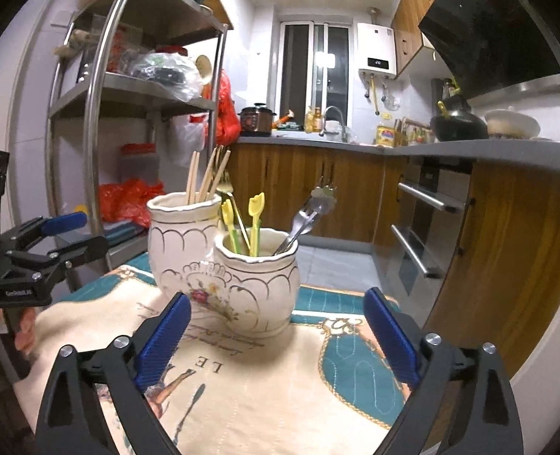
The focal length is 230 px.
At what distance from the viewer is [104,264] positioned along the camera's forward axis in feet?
1.374

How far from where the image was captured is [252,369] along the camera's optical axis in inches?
7.12

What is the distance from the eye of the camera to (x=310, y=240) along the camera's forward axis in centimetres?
170.7

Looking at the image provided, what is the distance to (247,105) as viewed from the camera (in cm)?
190.1

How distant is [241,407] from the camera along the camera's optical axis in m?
0.140

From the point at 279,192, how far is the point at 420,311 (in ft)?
4.116

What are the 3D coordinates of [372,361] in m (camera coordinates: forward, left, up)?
(0.188, -0.094, -0.135)

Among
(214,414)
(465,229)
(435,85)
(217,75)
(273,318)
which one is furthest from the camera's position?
(435,85)

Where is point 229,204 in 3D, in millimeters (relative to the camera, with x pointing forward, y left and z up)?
(229, 52, 24)

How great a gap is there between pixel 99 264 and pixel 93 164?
0.770 ft

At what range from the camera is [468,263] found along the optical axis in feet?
1.322

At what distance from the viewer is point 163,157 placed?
102.2cm

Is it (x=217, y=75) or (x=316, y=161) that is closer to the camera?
(x=217, y=75)

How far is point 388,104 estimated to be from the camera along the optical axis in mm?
1702

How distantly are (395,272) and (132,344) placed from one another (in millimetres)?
1131

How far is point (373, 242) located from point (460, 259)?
116.9 centimetres

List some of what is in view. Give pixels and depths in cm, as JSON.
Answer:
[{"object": "shorter cream floral jar", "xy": [257, 282], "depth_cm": 19.3}]

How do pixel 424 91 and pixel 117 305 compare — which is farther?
pixel 424 91
